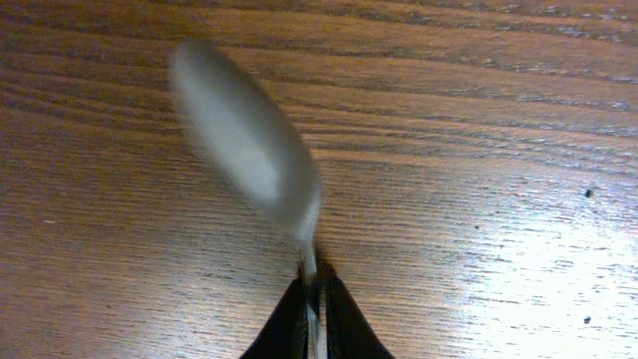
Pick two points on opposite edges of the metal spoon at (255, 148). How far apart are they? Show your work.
Real span ≈ 5.4 cm
Edge pixels: (179, 46), (314, 226)
Span in pixels = √((314 − 179)² + (226 − 46)²) = 225 px
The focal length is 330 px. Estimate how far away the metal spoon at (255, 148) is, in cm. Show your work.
Distance = focal length × real span ÷ span in pixels = 330 × 5.4 ÷ 225 = 7.9 cm
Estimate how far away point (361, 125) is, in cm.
7.7
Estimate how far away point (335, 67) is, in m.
0.07
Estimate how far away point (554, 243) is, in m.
0.09
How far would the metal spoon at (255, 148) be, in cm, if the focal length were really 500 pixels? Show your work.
Distance = focal length × real span ÷ span in pixels = 500 × 5.4 ÷ 225 = 12.0 cm
